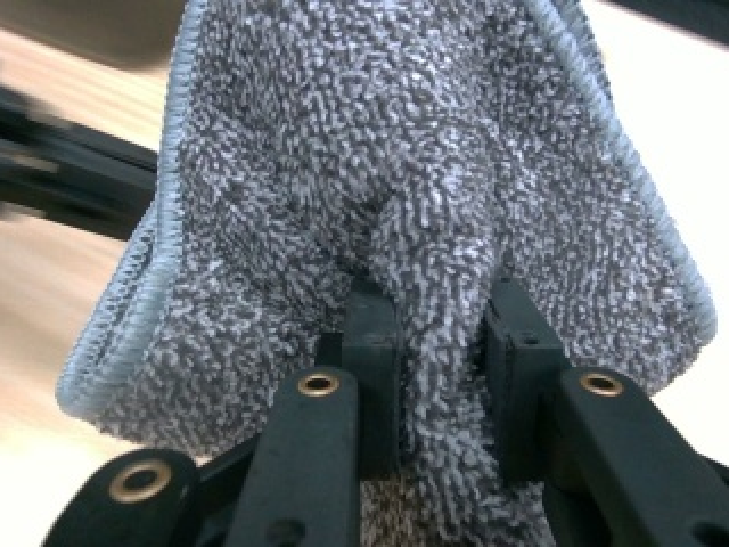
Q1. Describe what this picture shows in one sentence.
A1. A close-up view of a black gripper pinching a fuzzy grey cloth with light blue stitched edges, above a pale surface.

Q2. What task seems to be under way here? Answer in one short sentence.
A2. The gripper seems to be picking up or moving a cloth.

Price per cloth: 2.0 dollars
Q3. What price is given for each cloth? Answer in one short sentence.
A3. The price given is 2.0 dollars per cloth.

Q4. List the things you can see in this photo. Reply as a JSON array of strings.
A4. ["grey cloth with light blue edging", "black gripper fingers", "blurry black object on the left", "light wood-look surface"]

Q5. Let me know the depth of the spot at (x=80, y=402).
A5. Roughly 107 millimetres

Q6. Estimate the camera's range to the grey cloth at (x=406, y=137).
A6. Roughly 95 millimetres

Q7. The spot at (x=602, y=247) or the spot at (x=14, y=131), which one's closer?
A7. The spot at (x=602, y=247)

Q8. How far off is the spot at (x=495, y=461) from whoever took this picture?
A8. Roughly 82 millimetres

